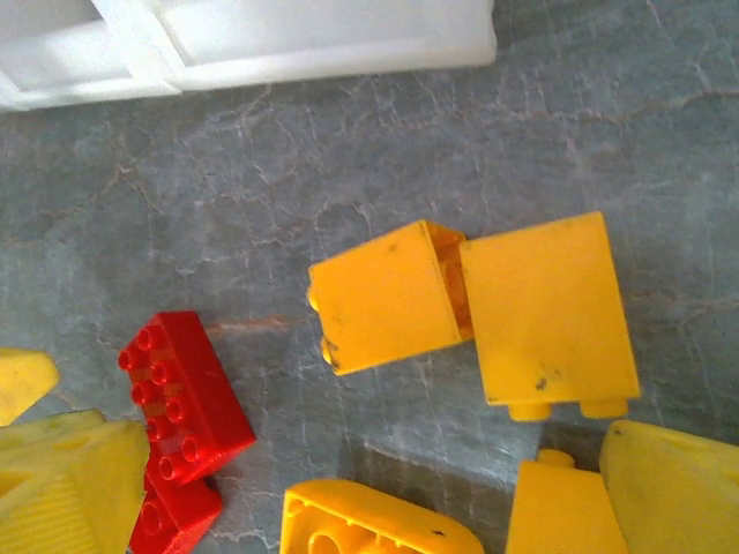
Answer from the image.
**A box must be placed so both the yellow-orange lego at column 388, row 299 and the yellow lego at column 543, row 287 are to its right in the image. Which one should it sit just beside, the yellow-orange lego at column 388, row 299 or the yellow lego at column 543, row 287? Format: JSON**
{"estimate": "the yellow-orange lego"}

**Considering only the red lego at column 196, row 420 and the yellow lego at column 543, row 287, is the yellow lego at column 543, row 287 in the foreground or the background? Format: JSON**
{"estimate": "the foreground"}

**Camera's view: is rightward or leftward the way to push the yellow-orange lego at column 388, row 299 so it ends up touching the red lego at column 196, row 420? Format: JSON**
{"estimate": "leftward"}

**If the picture were mirrored top-to-bottom, would the yellow-orange lego at column 388, row 299 then sit nearer the top edge than the red lego at column 196, row 420? Format: JSON**
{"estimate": "no"}

**Which of the yellow lego at column 543, row 287 or the red lego at column 196, row 420 could be slid left, as the camera sees it, without getting any closer to the other? Format: JSON**
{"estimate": "the red lego"}

